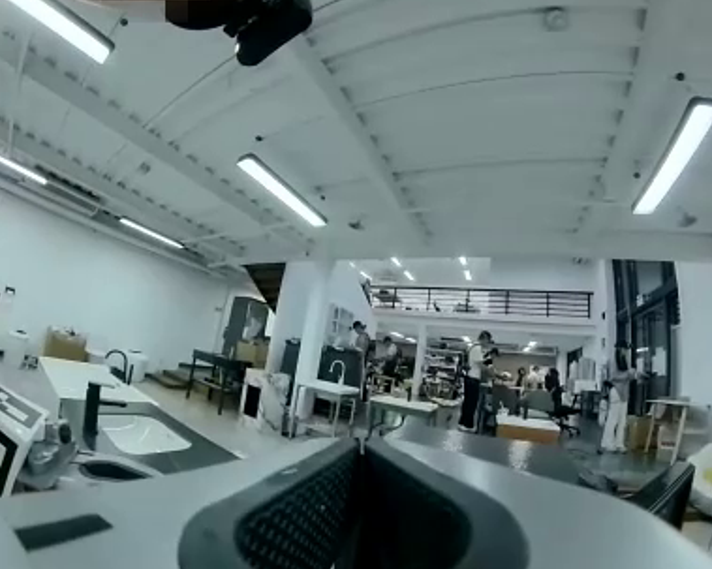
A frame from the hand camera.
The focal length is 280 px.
1. If I drew a straight line from point column 498, row 299 to point column 316, row 192, how long would it be (meters)?
Best guess: 3.21m.
2. Depth of point column 286, row 412 from the viewer (meters)?
That's 3.80m.
3. Need depth of point column 449, row 111 from the camera. [meters]
Maybe 1.79m.
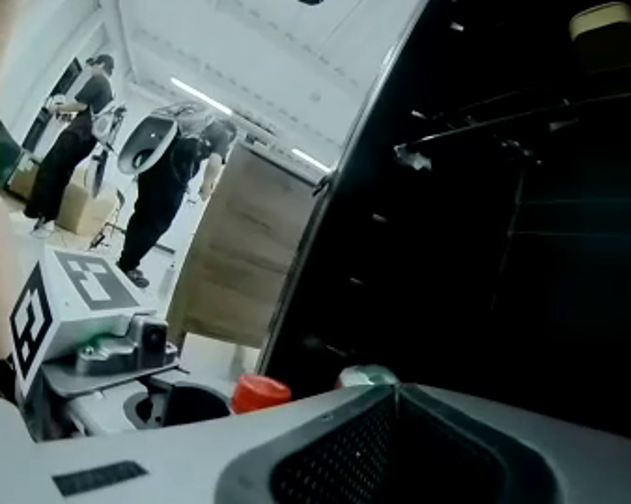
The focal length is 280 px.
4. If I drew a straight line from point column 297, row 49 to point column 307, row 234, how long would it be (meters)?
Best guess: 3.71m.
5. Depth of point column 307, row 234 from the viewer (meters)?
That's 0.26m.
6. Need depth of point column 297, row 49 from the camera. [meters]
Maybe 3.06m.
